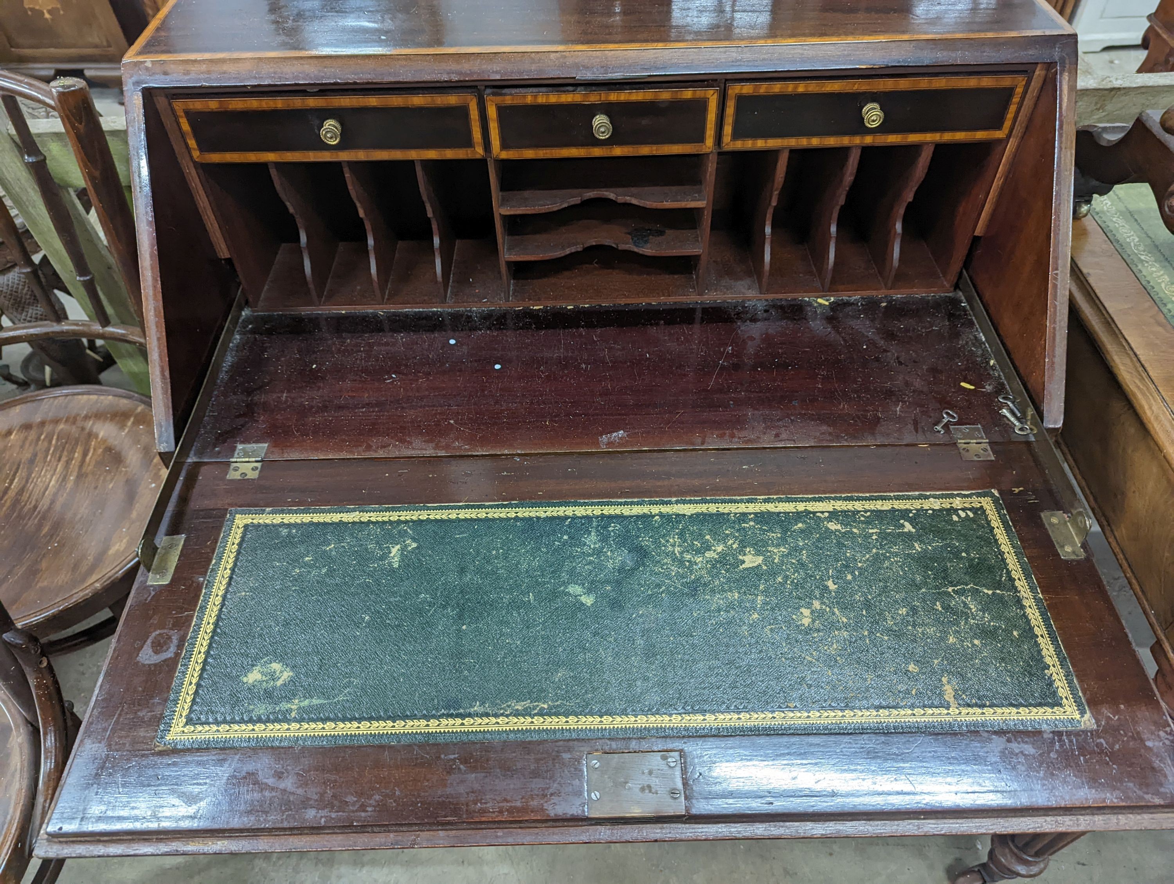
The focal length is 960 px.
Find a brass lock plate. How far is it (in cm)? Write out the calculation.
Position in the image: (635, 784)
Edges: (587, 784), (683, 783)
Apparent size = √((683 - 587)² + (784 - 783)²) = 96 px
Actual size ≈ 6.7 cm
Distance from the camera = focal length · actual size / apparent size = 960 · 6.7 / 96 = 67.0 cm
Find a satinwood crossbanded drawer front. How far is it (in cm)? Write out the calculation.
Position in the image: (870, 110)
Edges: (724, 117), (1018, 103)
Apparent size = √((1018 - 724)² + (117 - 103)²) = 294 px
Actual size ≈ 24.5 cm
Distance from the camera = focal length · actual size / apparent size = 960 · 24.5 / 294 = 80.0 cm
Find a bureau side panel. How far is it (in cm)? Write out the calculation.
Position in the image: (1036, 244)
Edges: (1046, 424), (1064, 58)
Apparent size = √((1064 - 1046)² + (424 - 58)²) = 366 px
Actual size ≈ 31.3 cm
Distance from the camera = focal length · actual size / apparent size = 960 · 31.3 / 366 = 82.1 cm
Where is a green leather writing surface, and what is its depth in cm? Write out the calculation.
Position in the image: (616, 626)
Edges: (194, 633), (1046, 612)
Apparent size = √((1046 - 194)² + (633 - 612)²) = 852 px
Actual size ≈ 64.9 cm
Distance from the camera = focal length · actual size / apparent size = 960 · 64.9 / 852 = 73.1 cm
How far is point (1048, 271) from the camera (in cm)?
80.7
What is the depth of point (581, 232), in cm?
92.2
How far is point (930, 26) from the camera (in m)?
0.788
